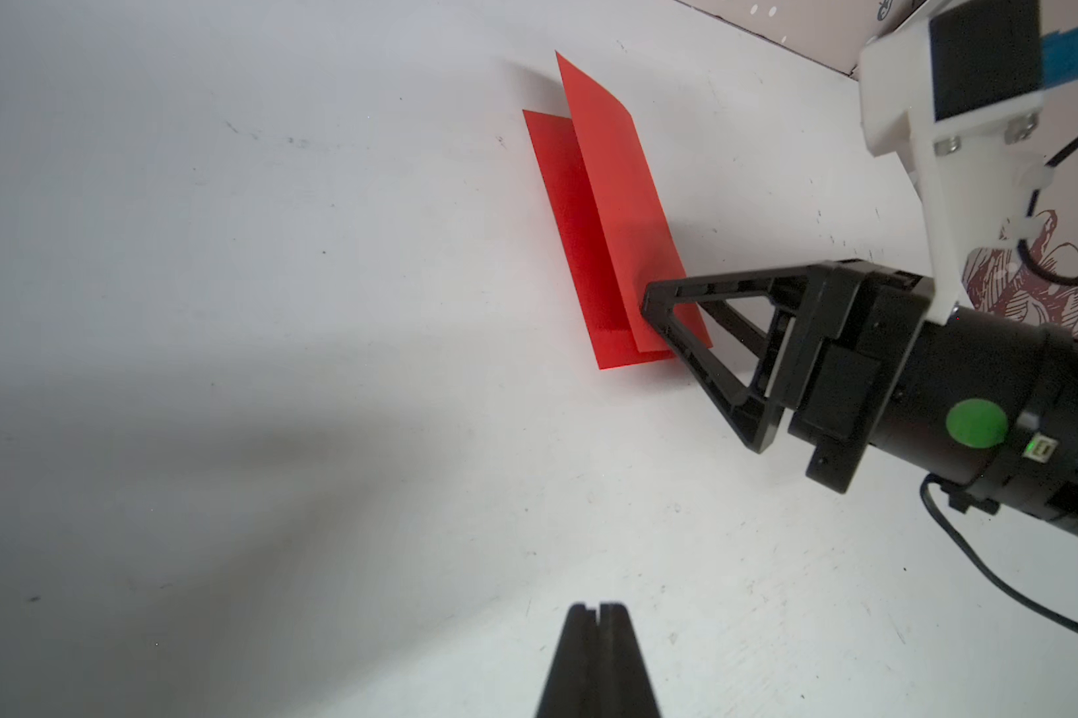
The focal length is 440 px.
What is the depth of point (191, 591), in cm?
11.9
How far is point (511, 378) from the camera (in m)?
0.187
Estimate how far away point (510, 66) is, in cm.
25.3
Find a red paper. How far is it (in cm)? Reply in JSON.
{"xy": [604, 200], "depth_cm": 20.2}
